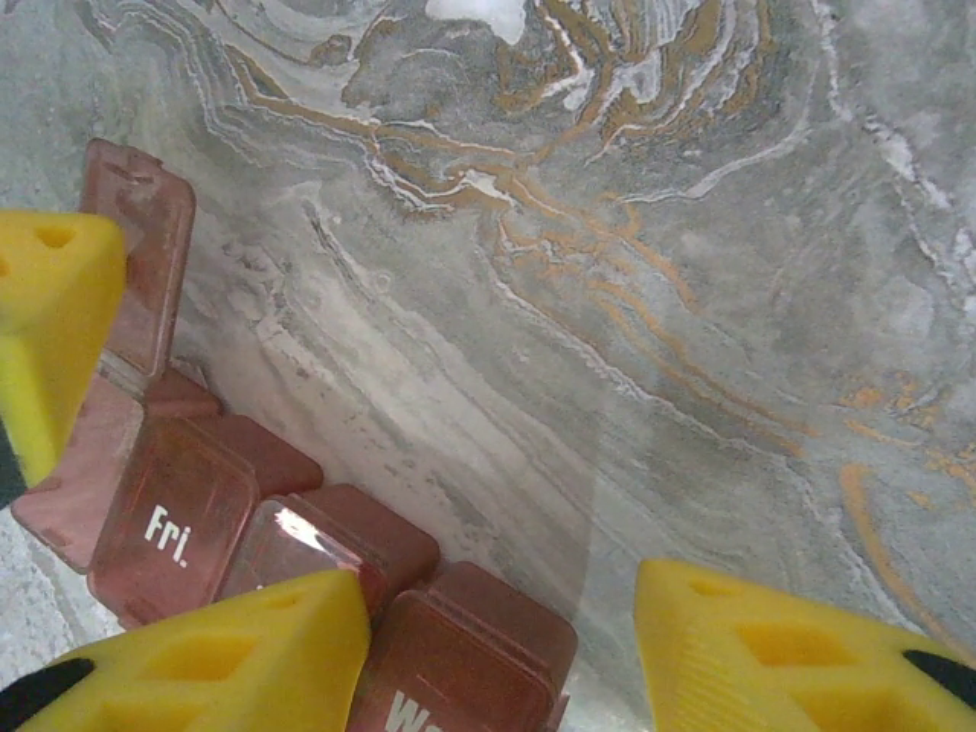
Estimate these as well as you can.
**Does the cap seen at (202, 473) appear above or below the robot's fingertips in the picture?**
The cap seen at (202, 473) appears above the robot's fingertips in the picture.

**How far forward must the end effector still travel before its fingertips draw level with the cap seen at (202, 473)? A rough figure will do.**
Looks like 2 cm.

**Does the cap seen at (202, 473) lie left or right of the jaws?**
Left, judging by the image.

